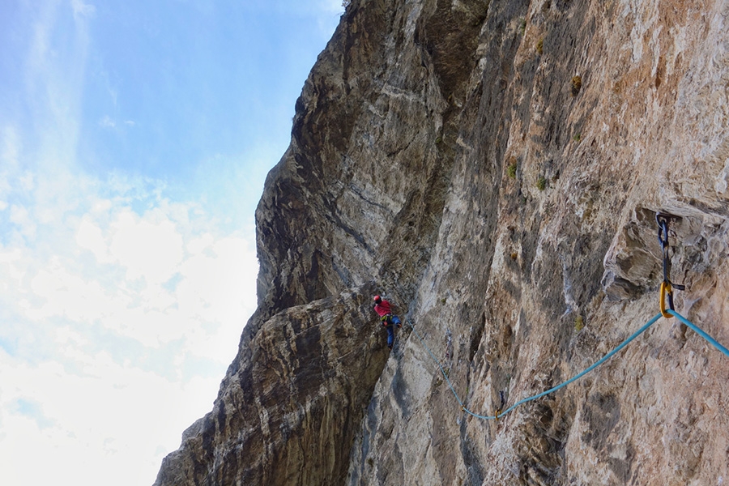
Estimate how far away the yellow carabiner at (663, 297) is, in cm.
457.8
